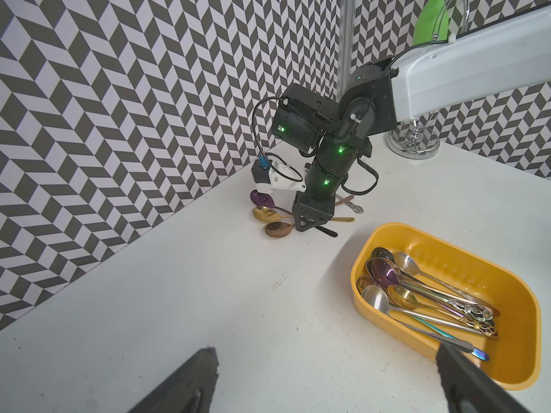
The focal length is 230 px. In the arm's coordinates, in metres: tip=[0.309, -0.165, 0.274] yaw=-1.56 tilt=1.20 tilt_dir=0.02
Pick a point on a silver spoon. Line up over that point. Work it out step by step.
Silver spoon: at (374, 296)
Going straight down, the gripper lands at: (314, 409)
Gap right in the image ≈ 0.093 m
Gap up in the image ≈ 0.126 m
Image right, in the arm's axes = (cos(yaw), sin(yaw)) = (cos(-1.56), sin(-1.56)) = (0.011, -1.000)
Image up, in the arm's axes = (-sin(yaw), cos(yaw)) = (1.000, 0.011)
Move = gap right · image right + gap up · image up = 0.093 · (0.011, -1.000) + 0.126 · (1.000, 0.011) = (0.127, -0.092) m
Target = tip + move = (0.309, -0.165) + (0.127, -0.092) = (0.436, -0.257) m
Distance to move = √(0.127² + (-0.092)²) = 0.157 m
Lined up before moving (within 0.02 m)? 0.157 ≥ 0.02, so no
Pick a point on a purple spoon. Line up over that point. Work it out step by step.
Purple spoon: at (261, 200)
Going straight down, the gripper lands at: (314, 409)
Gap right in the image ≈ -0.109 m
Gap up in the image ≈ 0.339 m
Image right, in the arm's axes = (cos(yaw), sin(yaw)) = (cos(-1.56), sin(-1.56)) = (0.011, -1.000)
Image up, in the arm's axes = (-sin(yaw), cos(yaw)) = (1.000, 0.011)
Move = gap right · image right + gap up · image up = -0.109 · (0.011, -1.000) + 0.339 · (1.000, 0.011) = (0.338, 0.113) m
Target = tip + move = (0.309, -0.165) + (0.338, 0.113) = (0.647, -0.052) m
Distance to move = √(0.338² + 0.113²) = 0.356 m
Lined up before moving (within 0.02 m)? 0.356 ≥ 0.02, so no
